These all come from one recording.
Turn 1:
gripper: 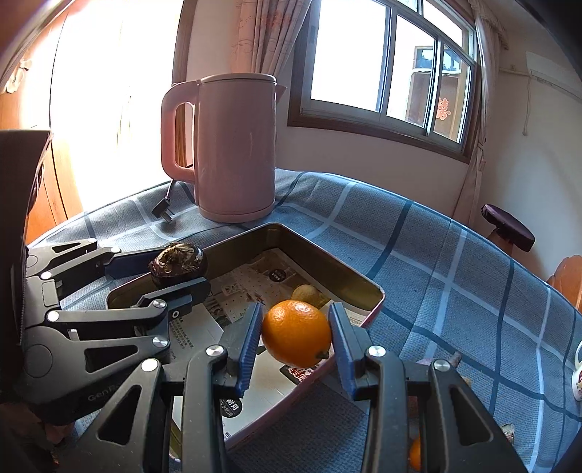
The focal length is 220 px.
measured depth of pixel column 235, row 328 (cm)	9.4
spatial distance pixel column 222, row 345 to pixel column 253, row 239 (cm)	16.7
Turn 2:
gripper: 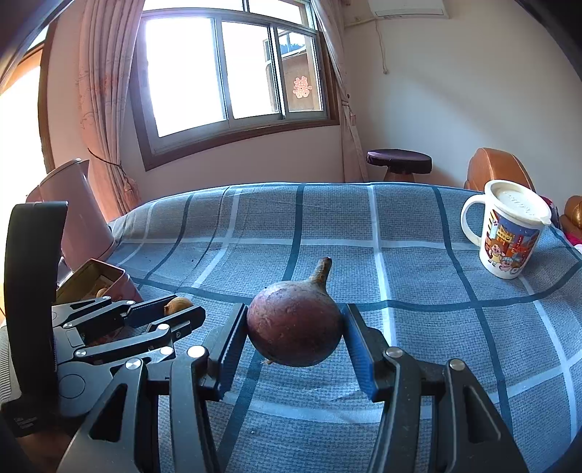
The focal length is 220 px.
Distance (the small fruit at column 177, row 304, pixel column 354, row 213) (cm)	23.6
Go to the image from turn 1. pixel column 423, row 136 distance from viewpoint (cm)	129.0
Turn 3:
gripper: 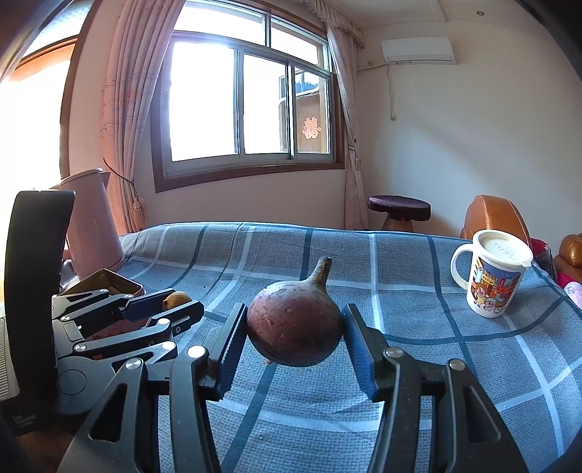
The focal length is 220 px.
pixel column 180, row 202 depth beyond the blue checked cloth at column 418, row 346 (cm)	92.6
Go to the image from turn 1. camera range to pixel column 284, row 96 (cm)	85.7
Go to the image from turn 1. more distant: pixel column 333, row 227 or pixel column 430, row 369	pixel column 333, row 227
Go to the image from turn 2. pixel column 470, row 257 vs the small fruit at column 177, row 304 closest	small fruit at column 177, row 304
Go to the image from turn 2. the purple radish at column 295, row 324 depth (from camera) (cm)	9.3
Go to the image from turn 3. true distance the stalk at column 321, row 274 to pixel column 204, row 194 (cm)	127.6
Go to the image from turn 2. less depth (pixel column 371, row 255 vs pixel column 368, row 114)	pixel column 371, row 255
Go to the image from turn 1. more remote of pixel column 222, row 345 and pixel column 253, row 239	pixel column 253, row 239
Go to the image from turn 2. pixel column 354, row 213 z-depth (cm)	28.9
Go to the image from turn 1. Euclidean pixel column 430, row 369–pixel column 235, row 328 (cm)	8.3
